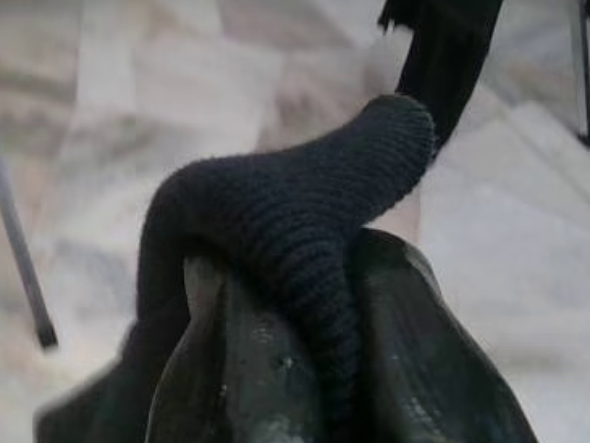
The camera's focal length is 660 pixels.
far object pixel (59, 233) vs pixel (269, 265): pixel (59, 233)
far object pixel (514, 426) vs pixel (157, 143): pixel (157, 143)
far object pixel (354, 277) vs pixel (476, 34): pixel (476, 34)
sensor-to-pixel (569, 403) distance (inches): 37
3D distance between pixel (354, 277) and pixel (476, 34) (inches): 36
point-to-point distance pixel (59, 233)–pixel (157, 143) (inches): 10
